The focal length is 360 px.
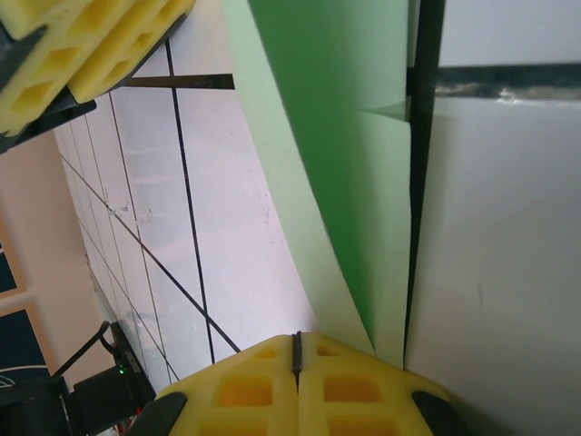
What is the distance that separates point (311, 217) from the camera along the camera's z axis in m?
0.074

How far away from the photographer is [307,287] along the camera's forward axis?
0.087 meters

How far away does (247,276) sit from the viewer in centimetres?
11.9

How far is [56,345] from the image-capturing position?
0.680 meters

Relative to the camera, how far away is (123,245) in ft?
0.984

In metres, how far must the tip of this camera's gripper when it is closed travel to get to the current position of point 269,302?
0.022

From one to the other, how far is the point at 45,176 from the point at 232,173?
0.589 meters

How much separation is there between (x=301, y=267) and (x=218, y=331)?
0.289ft

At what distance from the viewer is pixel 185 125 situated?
12.7 centimetres

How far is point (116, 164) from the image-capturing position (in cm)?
23.6

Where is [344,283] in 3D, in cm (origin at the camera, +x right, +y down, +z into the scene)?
(1.1, 1.3, 7.4)

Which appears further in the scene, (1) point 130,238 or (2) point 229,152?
(1) point 130,238

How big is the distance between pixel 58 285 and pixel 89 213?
30.0cm

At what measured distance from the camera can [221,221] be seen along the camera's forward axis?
0.124 meters

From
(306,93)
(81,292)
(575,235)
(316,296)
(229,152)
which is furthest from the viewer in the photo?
(81,292)

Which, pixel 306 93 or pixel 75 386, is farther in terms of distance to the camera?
pixel 75 386

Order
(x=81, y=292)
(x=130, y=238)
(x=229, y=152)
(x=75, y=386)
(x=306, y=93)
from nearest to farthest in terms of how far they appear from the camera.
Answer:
(x=306, y=93) → (x=229, y=152) → (x=130, y=238) → (x=75, y=386) → (x=81, y=292)

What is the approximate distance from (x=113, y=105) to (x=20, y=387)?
1.124 ft

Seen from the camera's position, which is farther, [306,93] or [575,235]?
[306,93]

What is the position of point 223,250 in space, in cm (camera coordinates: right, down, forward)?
(-2.4, 1.0, 12.9)

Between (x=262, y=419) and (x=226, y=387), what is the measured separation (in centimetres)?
1.5

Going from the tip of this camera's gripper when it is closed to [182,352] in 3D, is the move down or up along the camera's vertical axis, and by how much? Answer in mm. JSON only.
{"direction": "down", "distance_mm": 48}

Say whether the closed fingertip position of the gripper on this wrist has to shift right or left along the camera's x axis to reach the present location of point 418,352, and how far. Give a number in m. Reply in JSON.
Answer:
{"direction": "right", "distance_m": 0.022}

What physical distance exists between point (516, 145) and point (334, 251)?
0.038 meters

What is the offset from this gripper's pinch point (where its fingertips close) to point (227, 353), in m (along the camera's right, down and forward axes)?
(-0.030, 0.023, 0.064)

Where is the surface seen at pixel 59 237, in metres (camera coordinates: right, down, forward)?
(-0.395, 0.027, 0.609)

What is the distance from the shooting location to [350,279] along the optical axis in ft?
0.242
